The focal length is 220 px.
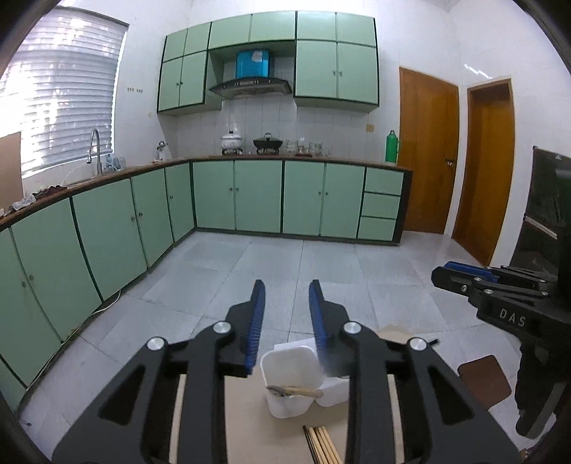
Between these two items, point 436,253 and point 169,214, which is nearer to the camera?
point 169,214

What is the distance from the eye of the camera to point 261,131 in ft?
7.565

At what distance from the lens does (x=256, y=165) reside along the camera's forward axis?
1924 mm

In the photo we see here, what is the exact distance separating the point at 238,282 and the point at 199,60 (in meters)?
2.241

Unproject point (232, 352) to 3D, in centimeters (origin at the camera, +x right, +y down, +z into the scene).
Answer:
(-2.0, 4.3, 7.0)

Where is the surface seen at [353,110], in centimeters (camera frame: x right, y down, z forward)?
(73.6, -135.9, 207.5)

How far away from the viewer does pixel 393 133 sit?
5.928 ft

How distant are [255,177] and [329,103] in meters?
1.062

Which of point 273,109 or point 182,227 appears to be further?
point 273,109

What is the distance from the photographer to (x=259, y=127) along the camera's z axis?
228.9 centimetres

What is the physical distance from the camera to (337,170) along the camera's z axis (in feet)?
6.054

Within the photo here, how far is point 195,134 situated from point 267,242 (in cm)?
168.4

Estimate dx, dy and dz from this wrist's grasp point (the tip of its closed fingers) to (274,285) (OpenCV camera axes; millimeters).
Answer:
(-83, 314, 1311)

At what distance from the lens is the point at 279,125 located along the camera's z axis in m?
2.254

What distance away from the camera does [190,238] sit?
2.086 m

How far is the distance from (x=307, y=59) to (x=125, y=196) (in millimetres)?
1902

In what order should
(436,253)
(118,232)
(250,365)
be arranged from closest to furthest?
(250,365)
(118,232)
(436,253)

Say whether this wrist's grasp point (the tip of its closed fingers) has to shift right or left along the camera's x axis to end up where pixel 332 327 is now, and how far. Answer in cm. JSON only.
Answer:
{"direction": "right", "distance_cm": 1.9}

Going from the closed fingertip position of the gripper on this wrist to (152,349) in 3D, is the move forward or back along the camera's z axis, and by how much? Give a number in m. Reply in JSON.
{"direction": "back", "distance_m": 0.069}

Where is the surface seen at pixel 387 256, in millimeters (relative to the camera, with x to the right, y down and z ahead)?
(915, 208, 1854)

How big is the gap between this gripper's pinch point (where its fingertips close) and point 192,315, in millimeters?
1196

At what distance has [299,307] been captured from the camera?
124.1cm

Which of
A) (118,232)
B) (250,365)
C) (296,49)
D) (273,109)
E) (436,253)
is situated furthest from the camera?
(273,109)

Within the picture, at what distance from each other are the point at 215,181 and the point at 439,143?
264.7 cm

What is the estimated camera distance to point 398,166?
1768 mm

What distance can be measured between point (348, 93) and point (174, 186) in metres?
1.794
